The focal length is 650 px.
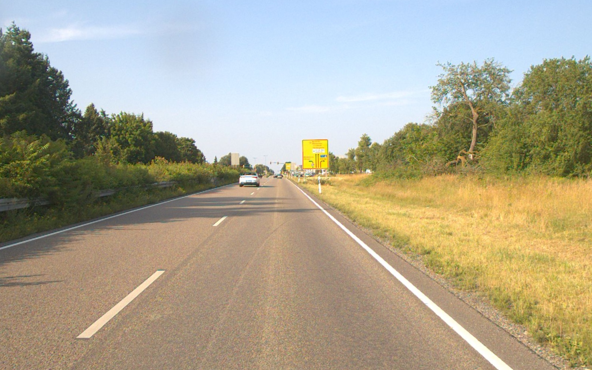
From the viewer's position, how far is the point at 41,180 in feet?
56.4

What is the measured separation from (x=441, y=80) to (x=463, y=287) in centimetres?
5284

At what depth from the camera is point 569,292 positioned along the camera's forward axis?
8232 mm

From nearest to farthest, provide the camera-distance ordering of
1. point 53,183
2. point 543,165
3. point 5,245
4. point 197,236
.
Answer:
point 5,245, point 197,236, point 53,183, point 543,165

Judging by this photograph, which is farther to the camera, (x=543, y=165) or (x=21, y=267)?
(x=543, y=165)

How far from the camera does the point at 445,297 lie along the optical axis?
7.91 m

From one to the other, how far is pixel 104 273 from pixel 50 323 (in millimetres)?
3132

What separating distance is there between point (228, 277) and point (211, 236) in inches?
231

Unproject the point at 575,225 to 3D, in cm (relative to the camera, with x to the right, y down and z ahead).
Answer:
(712, 98, 1653)

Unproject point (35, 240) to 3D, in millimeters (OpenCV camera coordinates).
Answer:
(-5658, 1156, 14084)

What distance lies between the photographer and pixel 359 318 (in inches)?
269

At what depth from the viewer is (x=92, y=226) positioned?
57.3 ft

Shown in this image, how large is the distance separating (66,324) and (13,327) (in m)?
0.49

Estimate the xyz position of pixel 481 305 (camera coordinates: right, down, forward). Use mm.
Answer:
(2238, 1394, 7872)

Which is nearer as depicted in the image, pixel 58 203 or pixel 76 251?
pixel 76 251

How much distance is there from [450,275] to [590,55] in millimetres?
43592

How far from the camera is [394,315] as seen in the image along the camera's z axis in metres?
6.96

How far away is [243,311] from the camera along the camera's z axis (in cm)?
714

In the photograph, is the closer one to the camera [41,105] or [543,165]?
[543,165]

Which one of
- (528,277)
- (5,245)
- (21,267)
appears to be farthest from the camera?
(5,245)

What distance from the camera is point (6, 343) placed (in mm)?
5750

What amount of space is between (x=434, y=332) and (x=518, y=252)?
679 cm

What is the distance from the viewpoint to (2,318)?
677 centimetres
